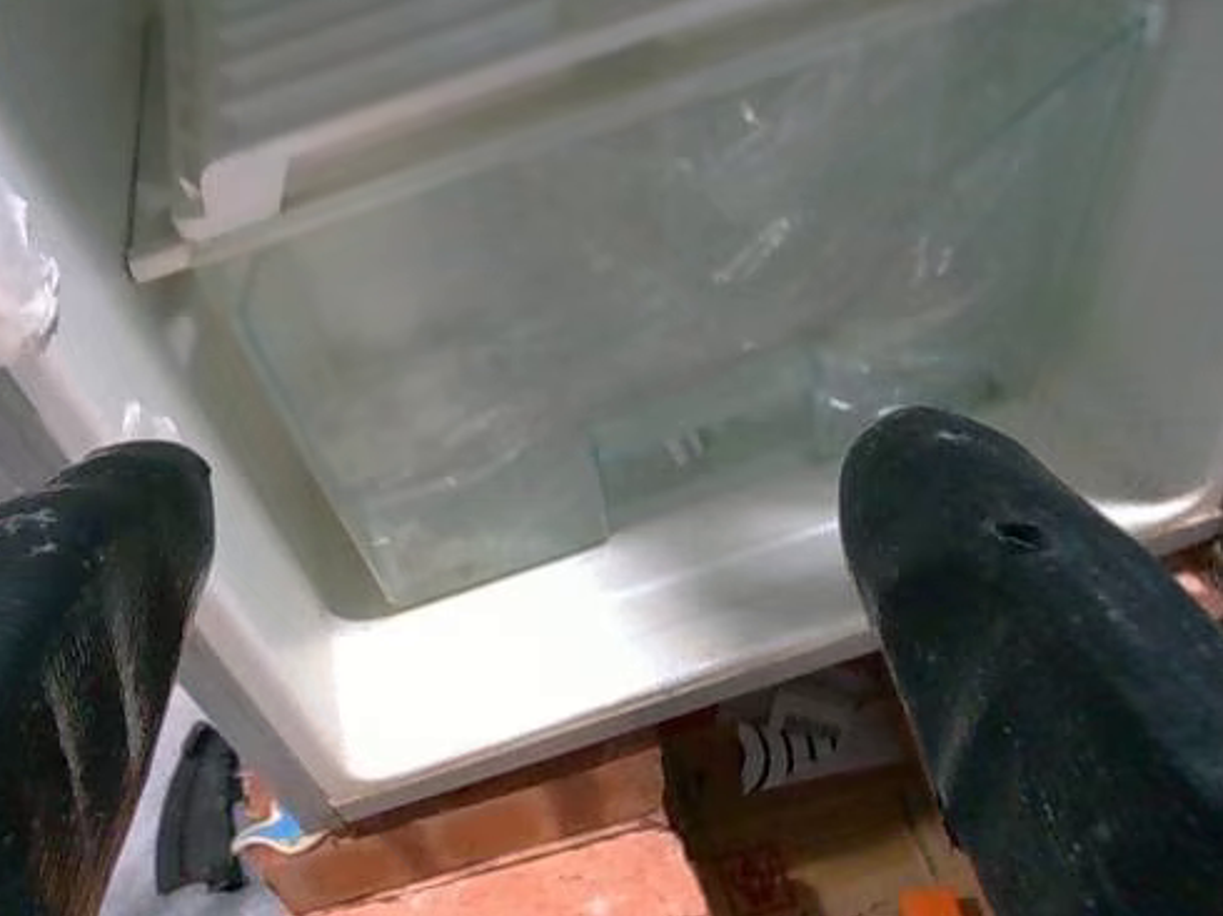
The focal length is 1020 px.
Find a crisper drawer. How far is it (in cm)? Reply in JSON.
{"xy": [605, 288], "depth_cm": 39.3}
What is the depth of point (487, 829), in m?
0.503
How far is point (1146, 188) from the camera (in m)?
0.398
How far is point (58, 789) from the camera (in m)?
0.069
